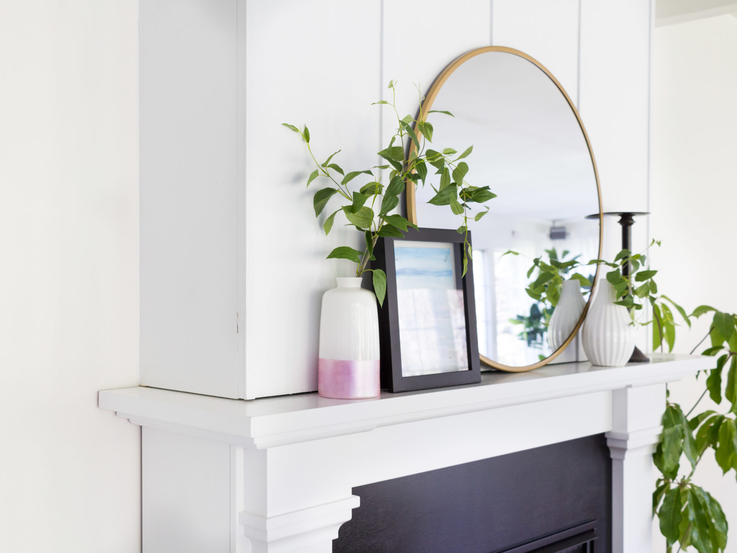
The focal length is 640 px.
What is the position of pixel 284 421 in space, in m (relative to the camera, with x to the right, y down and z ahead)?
(-0.12, 0.20, 0.88)

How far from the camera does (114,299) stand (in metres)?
1.10

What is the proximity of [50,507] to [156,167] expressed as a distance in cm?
58

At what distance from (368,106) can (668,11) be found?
1482 millimetres

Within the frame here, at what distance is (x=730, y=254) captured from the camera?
2.62 meters

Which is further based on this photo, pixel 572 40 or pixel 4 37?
pixel 572 40

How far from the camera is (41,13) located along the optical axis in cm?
102

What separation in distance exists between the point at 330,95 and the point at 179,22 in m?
0.28

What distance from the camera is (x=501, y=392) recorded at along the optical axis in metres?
1.20

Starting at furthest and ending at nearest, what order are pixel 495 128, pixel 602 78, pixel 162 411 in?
pixel 602 78
pixel 495 128
pixel 162 411

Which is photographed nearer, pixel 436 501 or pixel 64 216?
pixel 64 216

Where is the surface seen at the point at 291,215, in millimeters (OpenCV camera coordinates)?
(-125, -99, 1037)

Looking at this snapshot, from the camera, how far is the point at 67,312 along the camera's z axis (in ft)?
3.41

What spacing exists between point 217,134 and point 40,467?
597 mm

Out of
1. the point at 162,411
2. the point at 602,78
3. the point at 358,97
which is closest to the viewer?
the point at 162,411

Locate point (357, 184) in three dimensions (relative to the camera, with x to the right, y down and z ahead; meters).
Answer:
(-0.02, -0.16, 1.14)

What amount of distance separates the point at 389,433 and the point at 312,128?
1.80ft

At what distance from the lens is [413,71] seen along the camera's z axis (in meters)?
1.26

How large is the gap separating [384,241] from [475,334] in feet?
0.91

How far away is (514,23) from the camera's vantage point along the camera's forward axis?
150cm

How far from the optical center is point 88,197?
107 cm

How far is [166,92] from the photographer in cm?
109
